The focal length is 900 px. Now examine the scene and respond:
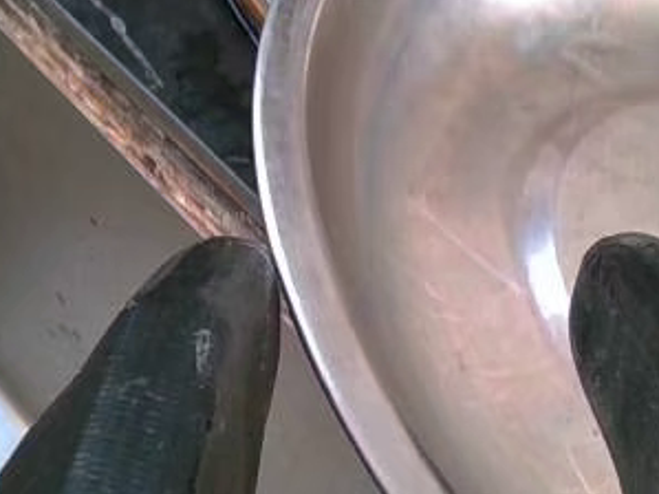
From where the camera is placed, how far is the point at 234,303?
3.64 inches

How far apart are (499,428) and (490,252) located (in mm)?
35

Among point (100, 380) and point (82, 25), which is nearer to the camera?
point (100, 380)

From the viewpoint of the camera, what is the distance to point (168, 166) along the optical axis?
158 millimetres

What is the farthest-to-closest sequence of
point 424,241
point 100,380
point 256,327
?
point 424,241 → point 256,327 → point 100,380

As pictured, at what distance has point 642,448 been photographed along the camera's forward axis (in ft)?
0.275

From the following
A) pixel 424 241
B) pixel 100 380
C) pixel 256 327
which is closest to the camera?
pixel 100 380

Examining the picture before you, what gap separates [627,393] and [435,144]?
0.084 meters

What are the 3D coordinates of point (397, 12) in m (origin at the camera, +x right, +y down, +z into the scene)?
(0.012, -0.042, 0.156)

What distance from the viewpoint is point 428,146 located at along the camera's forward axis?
0.163m

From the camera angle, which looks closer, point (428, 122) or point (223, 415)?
point (223, 415)

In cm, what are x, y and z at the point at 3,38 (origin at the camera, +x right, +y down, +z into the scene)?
(-6.6, -4.2, 17.9)

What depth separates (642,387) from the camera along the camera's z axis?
0.274 ft

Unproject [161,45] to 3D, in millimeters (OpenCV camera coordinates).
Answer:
(-33, -40, 171)

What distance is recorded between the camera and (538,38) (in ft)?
0.583

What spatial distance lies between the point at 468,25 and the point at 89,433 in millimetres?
127

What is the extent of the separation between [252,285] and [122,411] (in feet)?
0.109

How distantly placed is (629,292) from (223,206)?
0.080 m

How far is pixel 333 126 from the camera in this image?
0.449ft

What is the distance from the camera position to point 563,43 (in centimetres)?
18.0

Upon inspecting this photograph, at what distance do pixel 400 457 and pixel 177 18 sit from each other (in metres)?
0.117

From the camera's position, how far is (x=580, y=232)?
0.166 meters

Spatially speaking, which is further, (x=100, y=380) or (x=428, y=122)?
(x=428, y=122)
